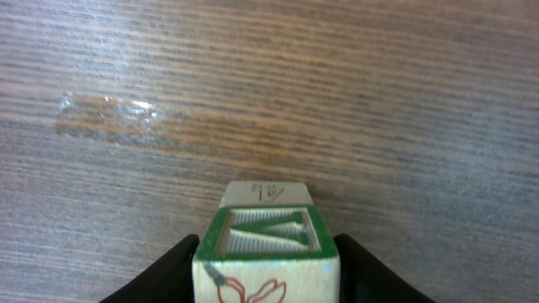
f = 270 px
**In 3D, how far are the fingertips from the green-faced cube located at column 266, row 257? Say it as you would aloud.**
Thirty-two millimetres

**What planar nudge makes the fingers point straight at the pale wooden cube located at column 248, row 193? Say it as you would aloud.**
Left: seven millimetres and up: fifteen millimetres

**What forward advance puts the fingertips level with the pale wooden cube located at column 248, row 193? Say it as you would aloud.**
Twelve millimetres

